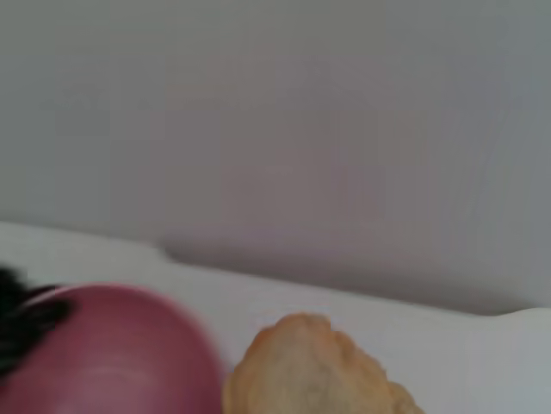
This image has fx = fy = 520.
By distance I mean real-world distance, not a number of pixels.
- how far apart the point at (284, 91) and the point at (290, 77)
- 1.4cm
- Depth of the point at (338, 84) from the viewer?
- 38.6cm
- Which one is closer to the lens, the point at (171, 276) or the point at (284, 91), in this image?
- the point at (284, 91)
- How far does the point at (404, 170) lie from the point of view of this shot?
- 41.2cm
